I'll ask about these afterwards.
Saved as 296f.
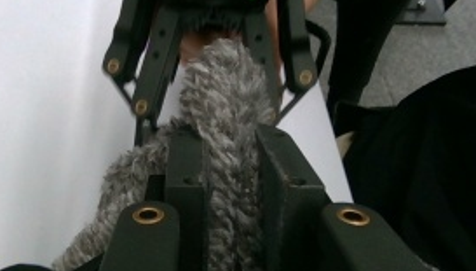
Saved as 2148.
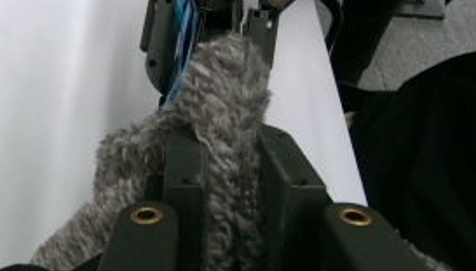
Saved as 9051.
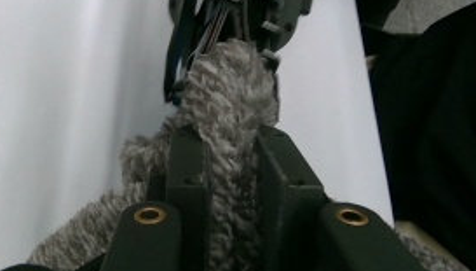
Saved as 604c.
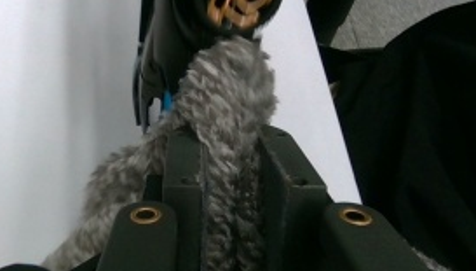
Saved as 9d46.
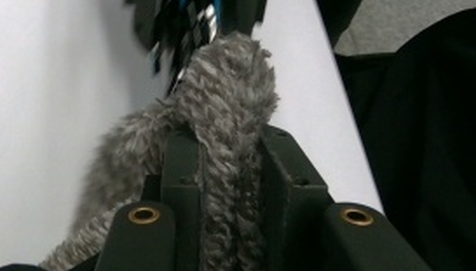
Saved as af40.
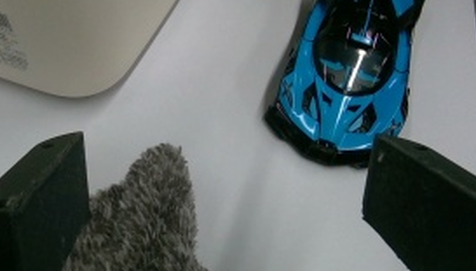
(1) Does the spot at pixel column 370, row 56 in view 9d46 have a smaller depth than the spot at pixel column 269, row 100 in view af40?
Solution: No
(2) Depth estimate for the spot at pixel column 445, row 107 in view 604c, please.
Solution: 0.331 m
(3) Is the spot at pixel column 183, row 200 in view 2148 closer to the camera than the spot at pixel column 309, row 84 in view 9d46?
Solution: Yes
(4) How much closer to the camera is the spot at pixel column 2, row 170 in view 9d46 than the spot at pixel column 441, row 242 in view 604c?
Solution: 0.126 m
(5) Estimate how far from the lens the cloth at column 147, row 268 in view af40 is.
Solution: 0.122 m
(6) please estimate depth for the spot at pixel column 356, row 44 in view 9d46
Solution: 1.105 m
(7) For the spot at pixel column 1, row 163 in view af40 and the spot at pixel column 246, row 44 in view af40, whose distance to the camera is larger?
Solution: The spot at pixel column 246, row 44 in view af40
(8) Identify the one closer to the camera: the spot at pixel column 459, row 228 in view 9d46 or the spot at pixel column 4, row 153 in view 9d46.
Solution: The spot at pixel column 4, row 153 in view 9d46
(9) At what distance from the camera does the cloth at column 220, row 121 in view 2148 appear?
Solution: 0.094 m
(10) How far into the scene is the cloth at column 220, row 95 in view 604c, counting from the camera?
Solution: 0.098 m
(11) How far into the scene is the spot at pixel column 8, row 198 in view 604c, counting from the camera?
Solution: 0.178 m
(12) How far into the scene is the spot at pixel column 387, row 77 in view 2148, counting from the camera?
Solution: 1.210 m
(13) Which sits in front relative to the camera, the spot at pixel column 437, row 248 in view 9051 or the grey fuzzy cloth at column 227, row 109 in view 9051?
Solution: The grey fuzzy cloth at column 227, row 109 in view 9051
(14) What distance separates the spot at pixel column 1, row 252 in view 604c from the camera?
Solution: 0.169 m
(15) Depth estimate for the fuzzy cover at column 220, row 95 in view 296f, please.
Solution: 0.096 m
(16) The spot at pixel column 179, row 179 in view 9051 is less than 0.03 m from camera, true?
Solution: No
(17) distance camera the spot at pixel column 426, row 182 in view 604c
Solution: 0.300 m
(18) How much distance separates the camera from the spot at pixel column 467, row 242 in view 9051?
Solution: 0.327 m
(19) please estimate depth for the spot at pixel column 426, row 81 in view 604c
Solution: 0.356 m
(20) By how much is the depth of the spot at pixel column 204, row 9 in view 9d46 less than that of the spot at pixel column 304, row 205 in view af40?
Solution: 0.038 m
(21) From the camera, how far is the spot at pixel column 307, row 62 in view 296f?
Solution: 0.167 m
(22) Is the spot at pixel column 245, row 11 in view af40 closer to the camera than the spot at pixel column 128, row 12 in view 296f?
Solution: No
